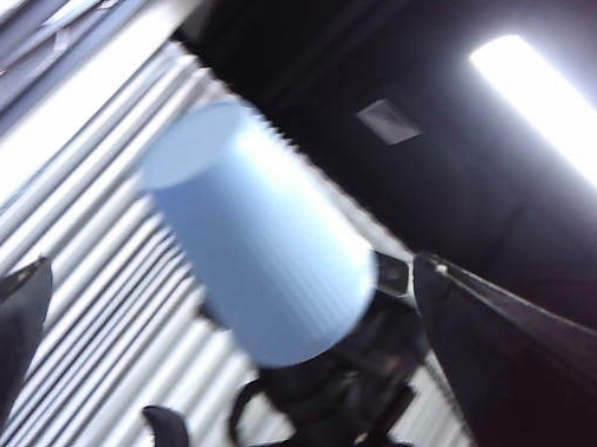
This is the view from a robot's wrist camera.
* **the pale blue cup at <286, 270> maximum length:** 13.0 centimeters
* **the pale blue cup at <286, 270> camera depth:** 23.1 centimeters
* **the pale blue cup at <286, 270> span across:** 7.5 centimeters
